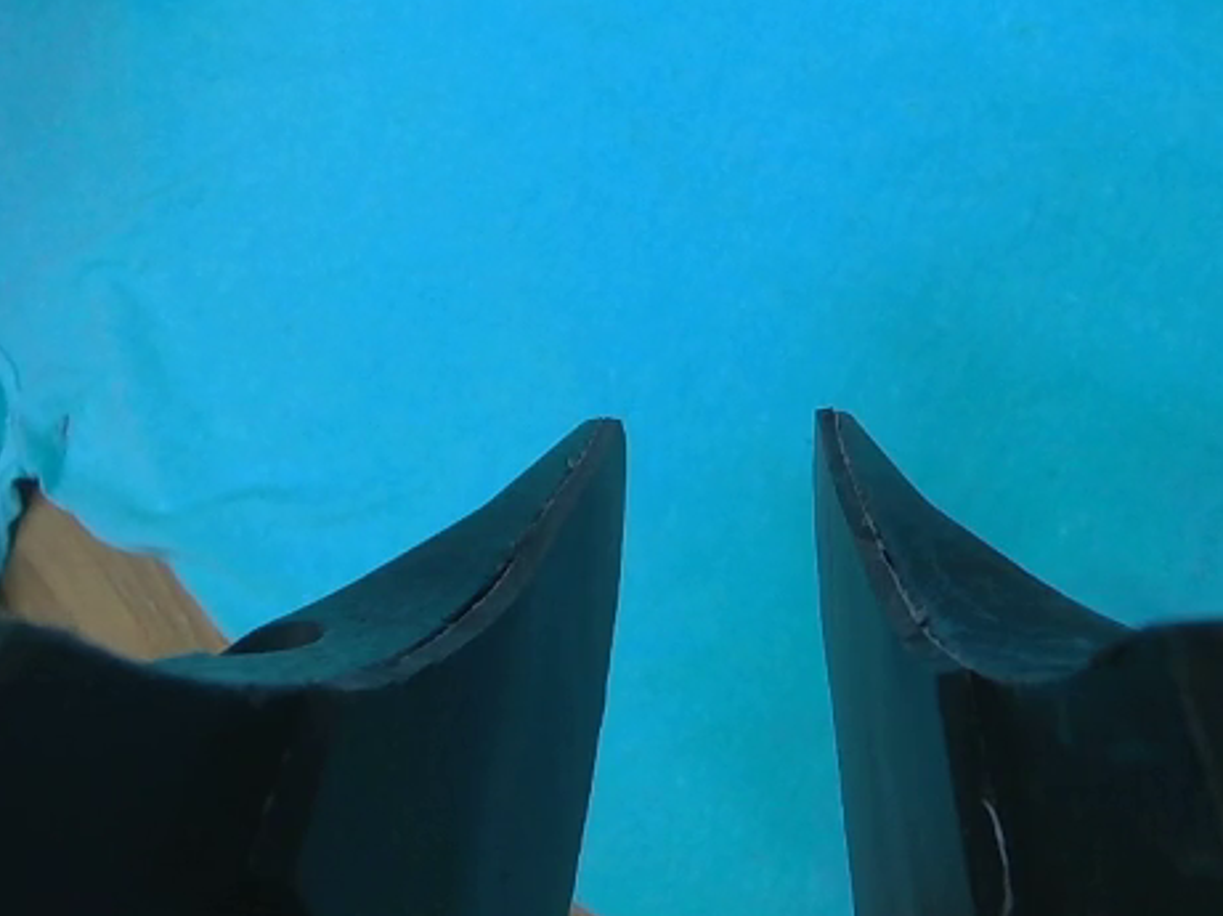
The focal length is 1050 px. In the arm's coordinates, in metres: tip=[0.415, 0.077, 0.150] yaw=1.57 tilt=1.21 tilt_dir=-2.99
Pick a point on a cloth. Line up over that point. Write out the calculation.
Cloth: at (425, 73)
Where the gripper would land: (919, 519)
Error right in the picture ≈ -0.156 m
Error up in the picture ≈ 0.154 m
Picture right, in the arm's axes = (cos(yaw), sin(yaw)) = (cos(1.57), sin(1.57)) = (0.001, 1.000)
Picture up, in the arm's axes = (-sin(yaw), cos(yaw)) = (-1.000, 0.001)
Move = error right × picture right + error up × picture up = -0.156 × (0.001, 1.000) + 0.154 × (-1.000, 0.001) = (-0.154, -0.156) m
Target = tip + move = (0.415, 0.077) + (-0.154, -0.156) = (0.261, -0.079) m
Length of the move = √((-0.154)² + (-0.156)²) = 0.219 m
Already lined up (within 0.02 m)? 0.219 ≥ 0.02, so no
